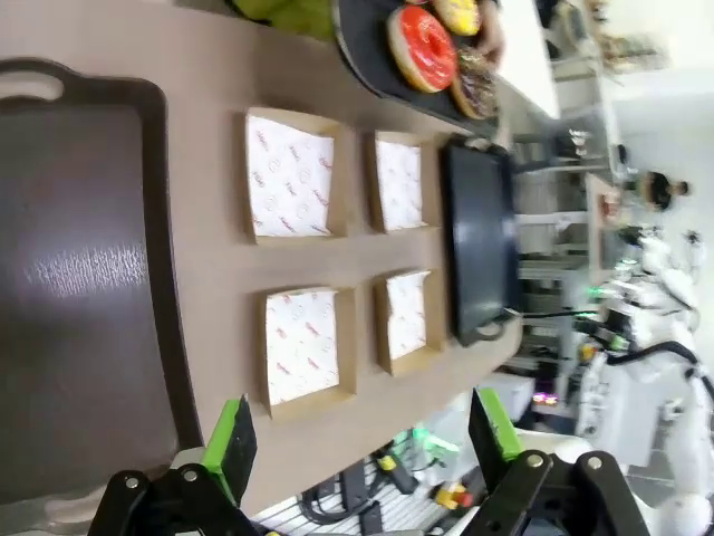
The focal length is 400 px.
camera-nearest of pixel (204, 68) and pixel (386, 199): pixel (204, 68)
viewer distance to pixel (391, 180): 58 cm
dist pixel (386, 199) to pixel (534, 335): 208 cm
pixel (655, 137) distance from lens: 313 cm
